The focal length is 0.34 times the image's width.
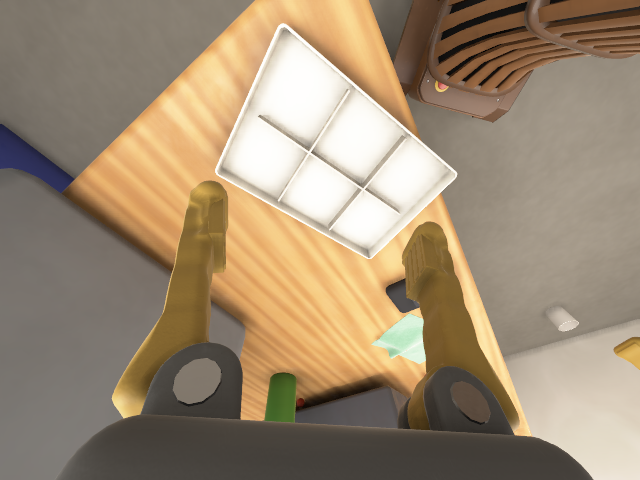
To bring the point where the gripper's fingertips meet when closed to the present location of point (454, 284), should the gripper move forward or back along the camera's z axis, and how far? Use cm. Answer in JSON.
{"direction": "back", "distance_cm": 3.5}

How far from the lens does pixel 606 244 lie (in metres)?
1.407

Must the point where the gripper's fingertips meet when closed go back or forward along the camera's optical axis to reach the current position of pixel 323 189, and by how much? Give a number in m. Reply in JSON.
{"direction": "forward", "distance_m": 0.256}

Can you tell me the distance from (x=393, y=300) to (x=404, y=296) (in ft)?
0.082

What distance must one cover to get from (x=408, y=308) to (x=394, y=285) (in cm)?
7.2

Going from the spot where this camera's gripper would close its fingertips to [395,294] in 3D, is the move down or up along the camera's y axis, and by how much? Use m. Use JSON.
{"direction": "down", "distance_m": 0.124}

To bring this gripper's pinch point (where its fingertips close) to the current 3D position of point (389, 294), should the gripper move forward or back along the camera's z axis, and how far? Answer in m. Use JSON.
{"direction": "forward", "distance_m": 0.376}

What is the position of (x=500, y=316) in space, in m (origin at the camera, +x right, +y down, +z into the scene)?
(1.346, 0.570, 1.794)

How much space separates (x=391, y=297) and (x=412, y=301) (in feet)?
0.147

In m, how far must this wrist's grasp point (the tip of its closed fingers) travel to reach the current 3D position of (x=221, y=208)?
0.054

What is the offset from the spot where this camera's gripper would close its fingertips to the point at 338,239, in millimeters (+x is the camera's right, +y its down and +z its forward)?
(31, 8, 292)

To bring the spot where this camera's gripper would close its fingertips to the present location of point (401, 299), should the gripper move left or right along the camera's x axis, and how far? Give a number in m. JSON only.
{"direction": "right", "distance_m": 0.174}

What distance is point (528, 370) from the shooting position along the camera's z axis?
1.991 metres

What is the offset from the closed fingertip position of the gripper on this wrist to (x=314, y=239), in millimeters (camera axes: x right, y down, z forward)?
(-12, 8, 318)

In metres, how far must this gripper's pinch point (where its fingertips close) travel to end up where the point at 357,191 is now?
0.267

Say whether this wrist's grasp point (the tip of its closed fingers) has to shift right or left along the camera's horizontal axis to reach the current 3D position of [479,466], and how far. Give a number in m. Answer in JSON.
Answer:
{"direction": "right", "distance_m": 0.024}

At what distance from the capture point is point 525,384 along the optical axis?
6.378 feet

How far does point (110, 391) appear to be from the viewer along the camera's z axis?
31.3 centimetres

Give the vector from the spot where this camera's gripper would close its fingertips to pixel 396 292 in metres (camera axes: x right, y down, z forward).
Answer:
(0.159, 0.120, 0.371)

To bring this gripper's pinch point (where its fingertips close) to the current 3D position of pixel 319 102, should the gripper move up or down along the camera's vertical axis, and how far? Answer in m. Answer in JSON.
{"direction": "up", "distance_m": 0.173}
